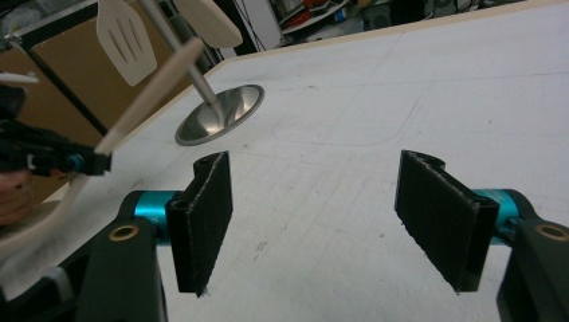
1. Give me the depth of pixel (207, 130).
A: 0.21 m B: 0.06 m C: 0.39 m D: 0.11 m
C
2. Give me the depth of pixel (287, 30).
A: 1.29 m B: 2.79 m
B
3. Give me the depth of pixel (137, 281).
A: 0.05 m B: 0.08 m
A
